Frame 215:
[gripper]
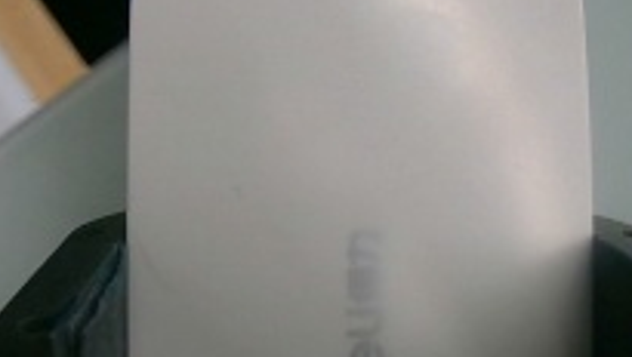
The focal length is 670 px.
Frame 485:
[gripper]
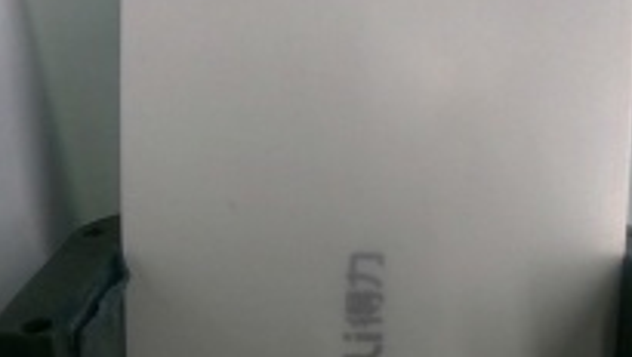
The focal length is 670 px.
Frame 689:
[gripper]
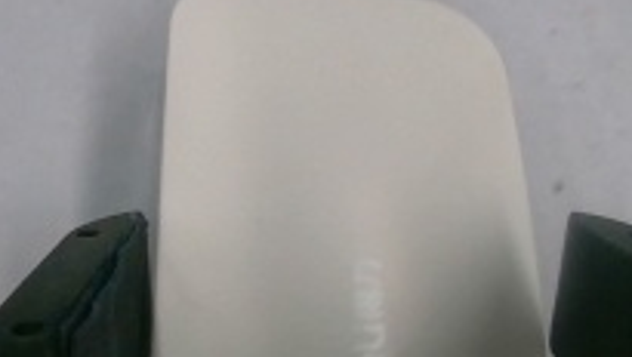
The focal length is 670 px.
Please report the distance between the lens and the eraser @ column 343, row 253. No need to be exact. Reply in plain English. Roughly 11 centimeters from the viewpoint.
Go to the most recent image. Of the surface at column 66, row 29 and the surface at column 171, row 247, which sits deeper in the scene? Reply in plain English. The surface at column 66, row 29 is more distant.
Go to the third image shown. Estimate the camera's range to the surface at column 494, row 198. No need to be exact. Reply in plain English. Somewhere near 12 centimeters.
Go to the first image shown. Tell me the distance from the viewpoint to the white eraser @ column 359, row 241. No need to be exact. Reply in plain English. 9 centimeters, roughly.
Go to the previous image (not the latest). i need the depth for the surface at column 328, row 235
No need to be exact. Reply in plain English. It's roughly 8 centimeters from the lens.
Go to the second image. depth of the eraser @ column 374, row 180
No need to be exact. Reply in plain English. It's roughly 8 centimeters from the lens.
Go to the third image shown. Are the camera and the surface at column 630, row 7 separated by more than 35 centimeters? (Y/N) N.
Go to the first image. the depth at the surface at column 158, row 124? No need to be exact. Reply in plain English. The surface at column 158, row 124 sits about 9 centimeters away.
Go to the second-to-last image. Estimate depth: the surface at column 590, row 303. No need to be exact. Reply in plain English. I'd estimate 9 centimeters.
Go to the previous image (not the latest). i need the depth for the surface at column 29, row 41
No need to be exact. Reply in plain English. About 12 centimeters from the camera.
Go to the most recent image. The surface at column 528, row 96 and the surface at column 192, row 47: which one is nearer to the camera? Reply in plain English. I'd say the surface at column 192, row 47.
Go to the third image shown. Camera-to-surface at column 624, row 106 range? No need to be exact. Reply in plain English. I'd estimate 17 centimeters.
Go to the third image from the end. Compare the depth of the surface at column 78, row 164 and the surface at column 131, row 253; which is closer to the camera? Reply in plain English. That's the surface at column 131, row 253.
